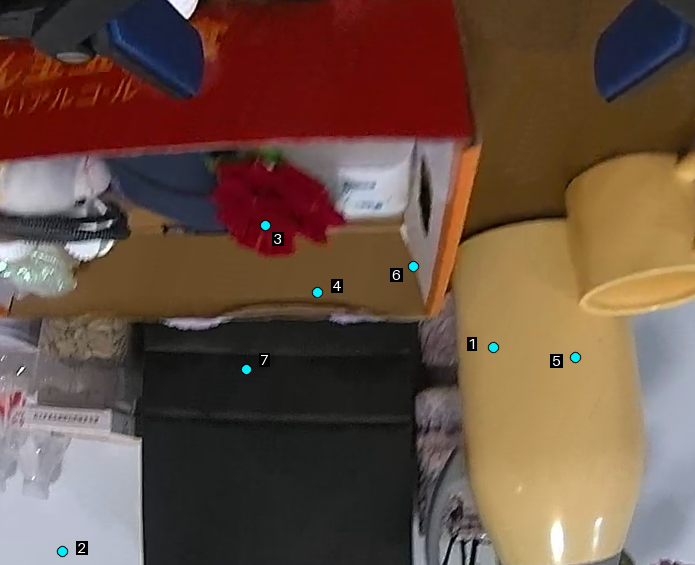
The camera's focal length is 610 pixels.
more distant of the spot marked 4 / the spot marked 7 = The spot marked 7
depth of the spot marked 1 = 16.5 inches
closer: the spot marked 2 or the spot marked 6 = The spot marked 6
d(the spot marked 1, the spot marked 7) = 9.6 inches
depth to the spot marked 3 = 9.6 inches
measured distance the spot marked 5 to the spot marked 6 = 5.0 inches
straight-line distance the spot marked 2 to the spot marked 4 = 19.1 inches
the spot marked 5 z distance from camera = 15.3 inches
